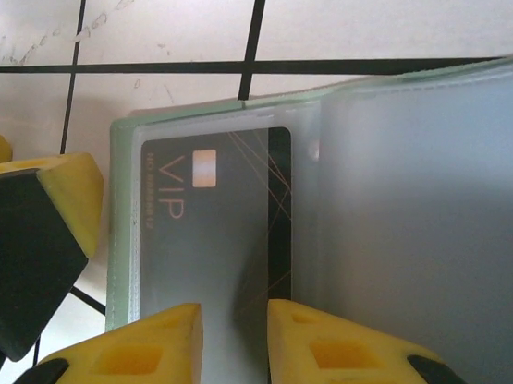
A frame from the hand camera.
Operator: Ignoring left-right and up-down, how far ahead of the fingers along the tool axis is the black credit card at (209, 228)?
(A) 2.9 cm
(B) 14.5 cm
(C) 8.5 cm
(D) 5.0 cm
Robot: A
